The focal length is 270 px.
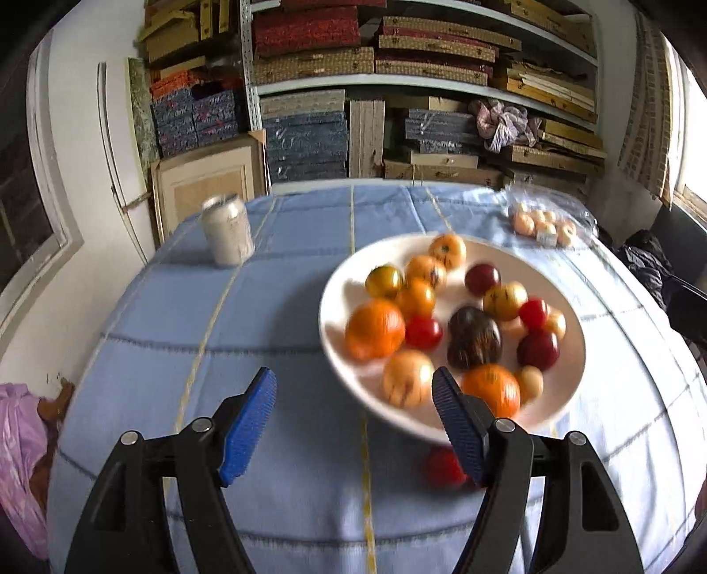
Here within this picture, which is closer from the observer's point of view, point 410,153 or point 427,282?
point 427,282

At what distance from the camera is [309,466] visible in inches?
6.48

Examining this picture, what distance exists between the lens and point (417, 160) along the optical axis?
1.137 m

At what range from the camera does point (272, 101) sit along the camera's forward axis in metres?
0.964

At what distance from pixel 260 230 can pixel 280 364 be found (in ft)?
0.912

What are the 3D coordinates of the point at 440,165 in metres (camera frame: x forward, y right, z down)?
(1.146, 0.414, -0.649)

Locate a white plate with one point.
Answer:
(340, 283)

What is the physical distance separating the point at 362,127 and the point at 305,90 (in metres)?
0.331

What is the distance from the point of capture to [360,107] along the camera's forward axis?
1013 mm

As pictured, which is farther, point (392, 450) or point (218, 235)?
point (218, 235)

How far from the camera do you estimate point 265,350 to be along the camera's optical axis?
24.3 cm

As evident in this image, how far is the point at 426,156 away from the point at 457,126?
23.4 cm

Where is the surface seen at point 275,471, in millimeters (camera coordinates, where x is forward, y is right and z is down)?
(160, -57, 122)

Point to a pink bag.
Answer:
(20,445)

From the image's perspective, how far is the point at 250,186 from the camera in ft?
3.627

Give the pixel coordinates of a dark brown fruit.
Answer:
(474,337)

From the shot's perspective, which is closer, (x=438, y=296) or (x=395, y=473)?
(x=395, y=473)

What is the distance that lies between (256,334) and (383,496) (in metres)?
0.189

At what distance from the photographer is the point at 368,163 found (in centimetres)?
119.9

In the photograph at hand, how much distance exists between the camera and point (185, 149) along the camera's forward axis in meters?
1.071

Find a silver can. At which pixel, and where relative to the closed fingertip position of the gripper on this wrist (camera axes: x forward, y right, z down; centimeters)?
(227, 236), offset (19.0, -16.5, -11.8)
